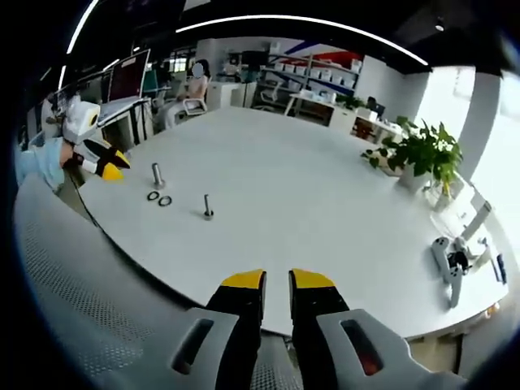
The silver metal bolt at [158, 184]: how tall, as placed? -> 61 millimeters
